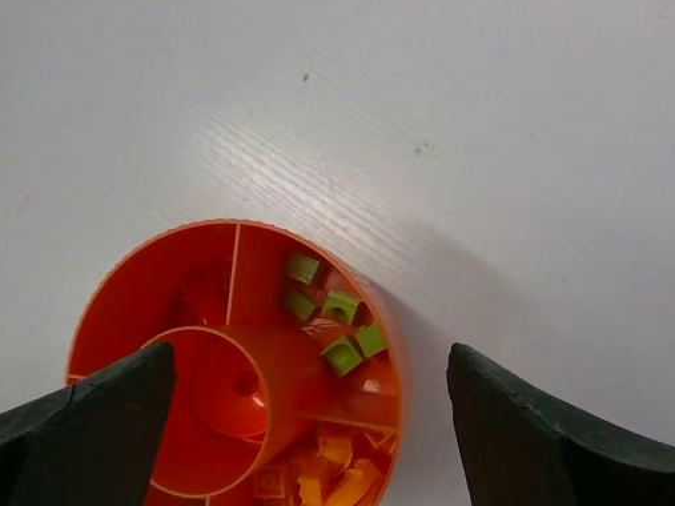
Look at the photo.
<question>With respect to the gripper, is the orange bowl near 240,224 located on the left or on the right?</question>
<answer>Left.</answer>
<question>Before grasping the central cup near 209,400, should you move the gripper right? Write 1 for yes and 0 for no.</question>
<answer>0</answer>
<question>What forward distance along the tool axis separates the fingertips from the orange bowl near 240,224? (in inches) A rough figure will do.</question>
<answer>3 in.</answer>
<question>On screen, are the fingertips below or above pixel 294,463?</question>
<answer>Above.</answer>
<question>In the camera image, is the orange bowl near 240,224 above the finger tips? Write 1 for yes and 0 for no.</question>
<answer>1.</answer>
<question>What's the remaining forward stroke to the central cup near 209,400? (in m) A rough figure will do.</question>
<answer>0.03 m.</answer>
